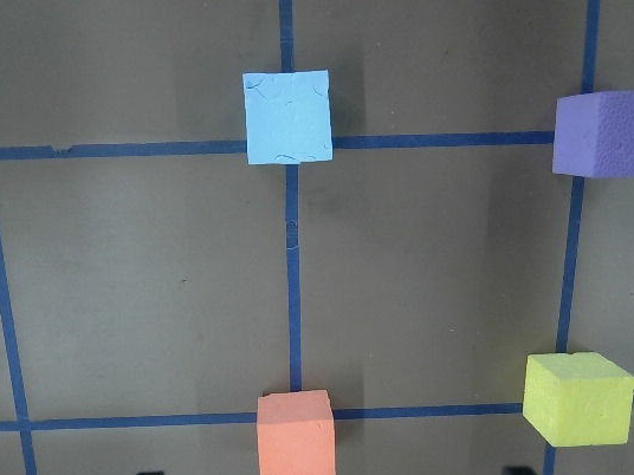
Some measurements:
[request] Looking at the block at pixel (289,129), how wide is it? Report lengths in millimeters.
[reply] 57 millimetres
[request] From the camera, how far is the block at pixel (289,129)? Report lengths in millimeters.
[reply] 380 millimetres
